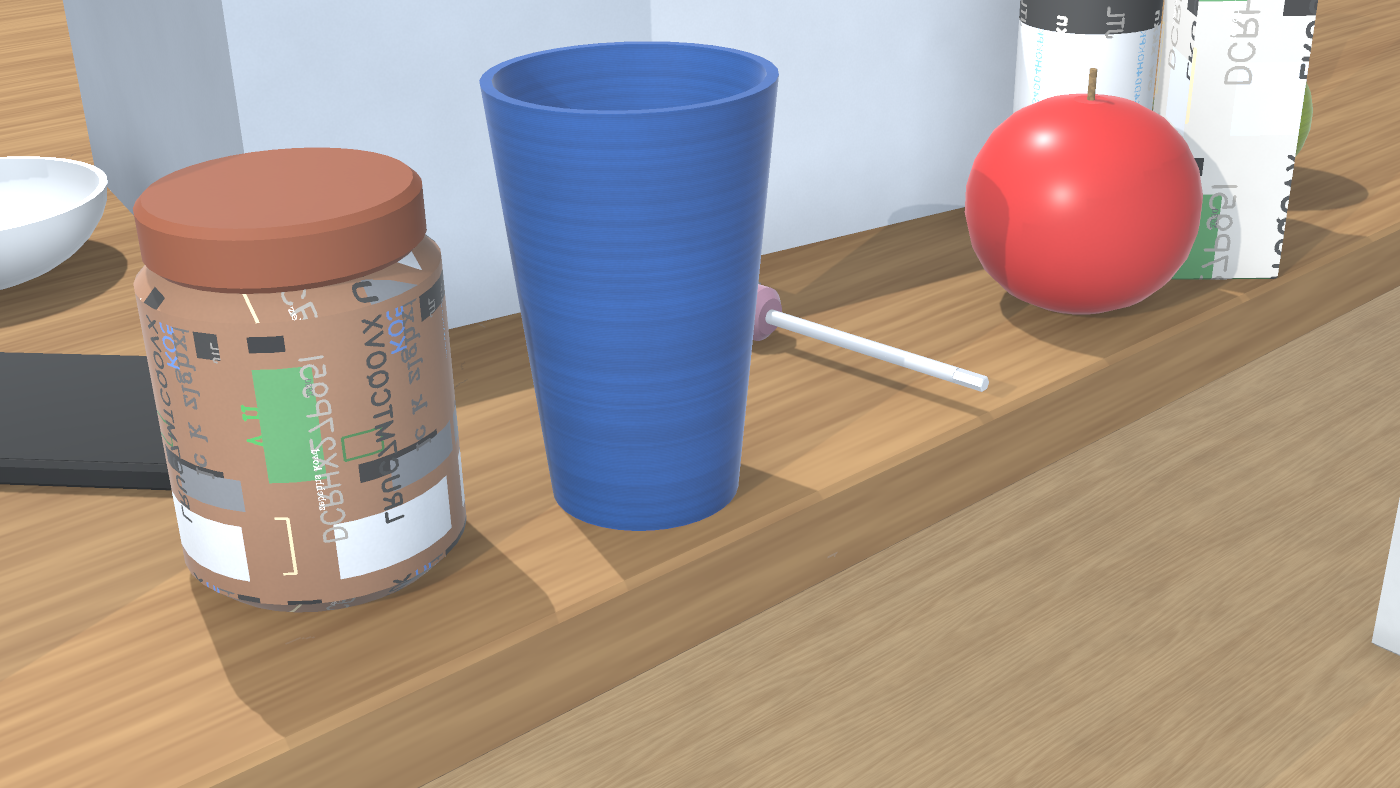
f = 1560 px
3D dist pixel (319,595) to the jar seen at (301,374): 57 mm.
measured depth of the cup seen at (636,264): 371 mm.
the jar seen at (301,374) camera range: 346 mm.
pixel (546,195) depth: 368 mm.
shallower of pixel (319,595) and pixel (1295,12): Pixel (319,595).
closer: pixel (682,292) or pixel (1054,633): Pixel (682,292).
